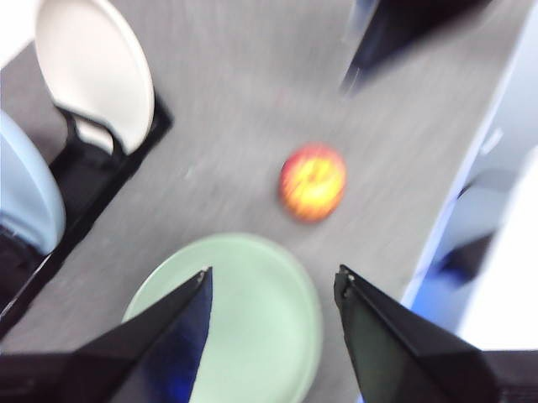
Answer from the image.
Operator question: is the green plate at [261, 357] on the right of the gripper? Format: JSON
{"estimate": false}
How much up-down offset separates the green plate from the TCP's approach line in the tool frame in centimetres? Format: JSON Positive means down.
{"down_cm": 20.5}
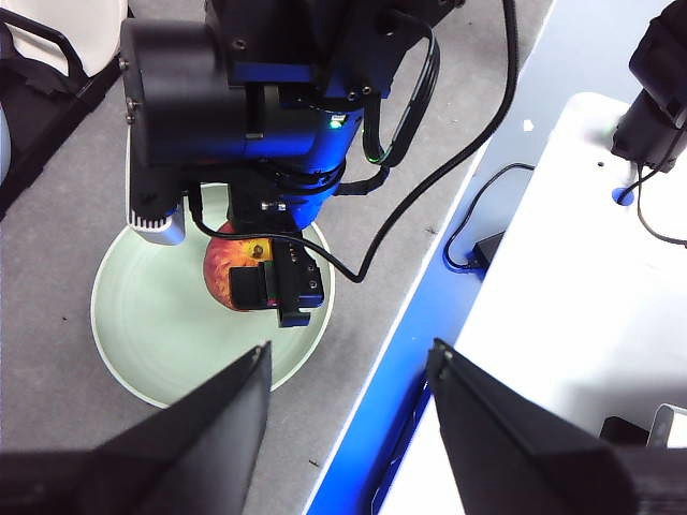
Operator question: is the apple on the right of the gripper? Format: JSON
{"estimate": false}
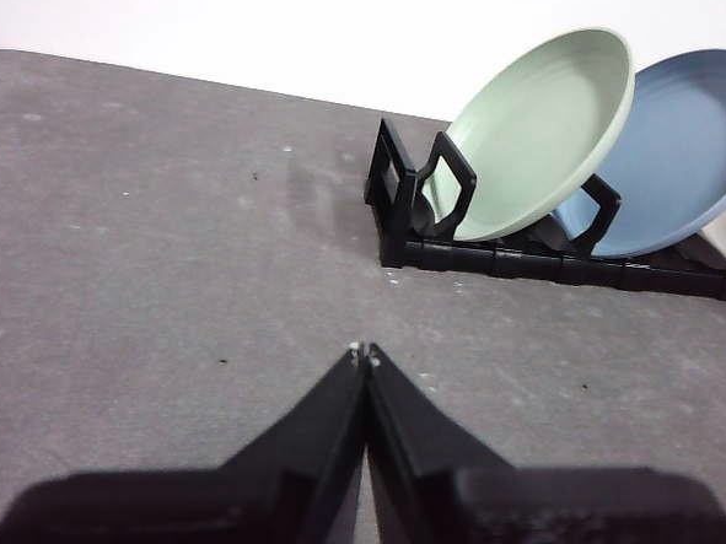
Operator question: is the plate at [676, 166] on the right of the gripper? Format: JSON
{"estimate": true}
